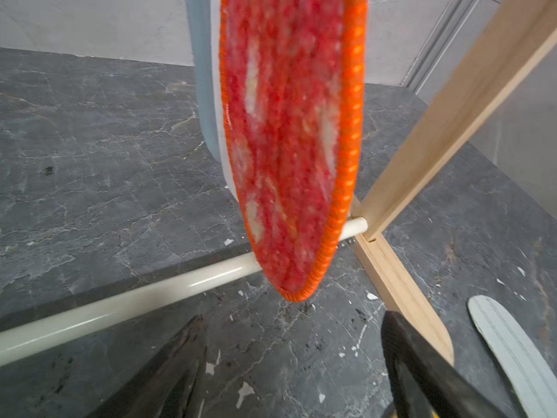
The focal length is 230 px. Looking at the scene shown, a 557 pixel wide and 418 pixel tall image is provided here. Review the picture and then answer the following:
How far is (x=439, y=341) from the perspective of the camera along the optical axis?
0.539 feet

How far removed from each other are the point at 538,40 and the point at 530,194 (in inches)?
18.51

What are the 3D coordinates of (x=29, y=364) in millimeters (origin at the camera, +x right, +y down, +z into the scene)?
(-121, 71, 127)

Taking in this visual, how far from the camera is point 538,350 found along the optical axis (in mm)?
186

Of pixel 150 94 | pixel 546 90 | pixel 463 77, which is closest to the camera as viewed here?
pixel 463 77

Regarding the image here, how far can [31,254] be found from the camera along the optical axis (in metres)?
0.155

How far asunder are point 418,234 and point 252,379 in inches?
8.04

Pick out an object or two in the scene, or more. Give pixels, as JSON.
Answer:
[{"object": "red-white insole", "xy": [288, 145]}]

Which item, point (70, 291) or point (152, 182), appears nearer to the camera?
point (70, 291)

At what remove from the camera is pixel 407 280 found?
0.616 feet

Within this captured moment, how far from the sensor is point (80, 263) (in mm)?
157

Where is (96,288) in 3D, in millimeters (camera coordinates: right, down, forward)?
(-109, 44, 152)

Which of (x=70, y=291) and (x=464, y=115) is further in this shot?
(x=70, y=291)

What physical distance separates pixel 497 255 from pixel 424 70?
441 millimetres

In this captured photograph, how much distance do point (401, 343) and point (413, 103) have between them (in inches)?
20.41

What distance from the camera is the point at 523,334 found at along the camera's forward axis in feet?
0.633

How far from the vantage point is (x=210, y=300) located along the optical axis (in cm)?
16.1

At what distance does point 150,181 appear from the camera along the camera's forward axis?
0.204 m
